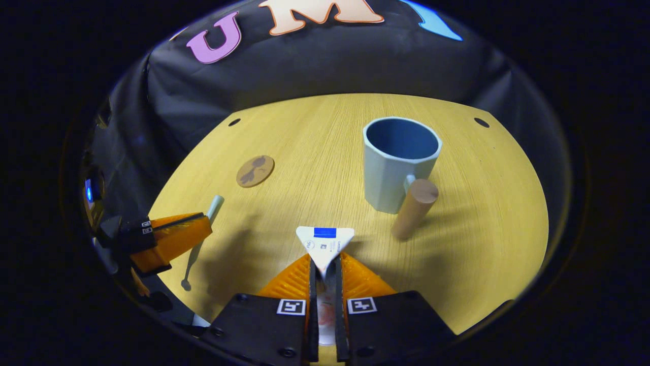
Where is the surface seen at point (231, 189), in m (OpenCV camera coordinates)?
(-0.187, 0.006, 0.285)

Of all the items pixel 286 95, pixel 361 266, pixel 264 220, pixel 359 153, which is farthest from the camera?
pixel 286 95

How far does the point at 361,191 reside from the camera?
0.759ft

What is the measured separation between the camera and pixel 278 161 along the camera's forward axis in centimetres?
30.9

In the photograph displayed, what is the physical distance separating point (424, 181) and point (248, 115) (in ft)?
2.153

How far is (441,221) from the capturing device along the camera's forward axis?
174 mm

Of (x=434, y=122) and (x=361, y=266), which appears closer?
(x=361, y=266)

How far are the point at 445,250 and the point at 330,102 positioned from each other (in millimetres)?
517

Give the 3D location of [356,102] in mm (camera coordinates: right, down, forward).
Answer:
(92, -290, 423)

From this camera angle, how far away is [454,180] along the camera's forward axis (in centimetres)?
20.4

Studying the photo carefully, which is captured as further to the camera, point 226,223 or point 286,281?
point 226,223

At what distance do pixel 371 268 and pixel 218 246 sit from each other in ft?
0.774

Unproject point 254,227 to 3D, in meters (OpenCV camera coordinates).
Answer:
(-0.108, 0.070, 0.223)

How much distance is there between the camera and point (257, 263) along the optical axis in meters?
0.186

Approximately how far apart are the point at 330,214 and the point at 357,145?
6.48 inches

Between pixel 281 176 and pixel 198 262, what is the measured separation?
24.6 centimetres

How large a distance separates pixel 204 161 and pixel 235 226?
1.052ft

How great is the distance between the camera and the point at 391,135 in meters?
0.176

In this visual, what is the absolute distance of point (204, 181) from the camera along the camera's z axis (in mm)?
327

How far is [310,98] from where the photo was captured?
508 mm

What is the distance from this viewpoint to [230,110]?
1.761ft

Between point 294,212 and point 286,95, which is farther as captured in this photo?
point 286,95

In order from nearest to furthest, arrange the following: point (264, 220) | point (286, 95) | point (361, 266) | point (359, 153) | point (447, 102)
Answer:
point (361, 266)
point (264, 220)
point (359, 153)
point (447, 102)
point (286, 95)
